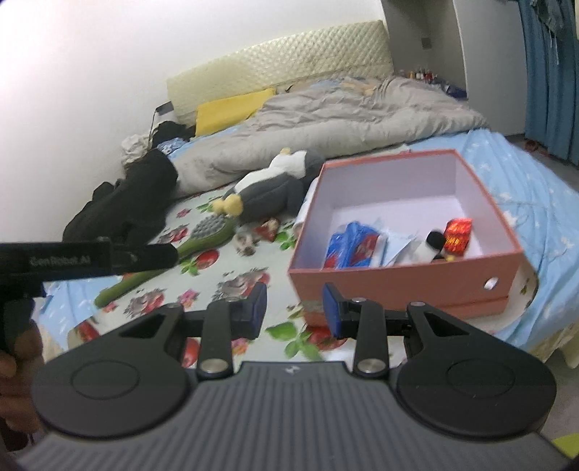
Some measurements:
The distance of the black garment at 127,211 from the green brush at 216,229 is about 368 mm.
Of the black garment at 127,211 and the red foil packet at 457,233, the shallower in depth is the red foil packet.
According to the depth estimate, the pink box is 570 mm from the camera.
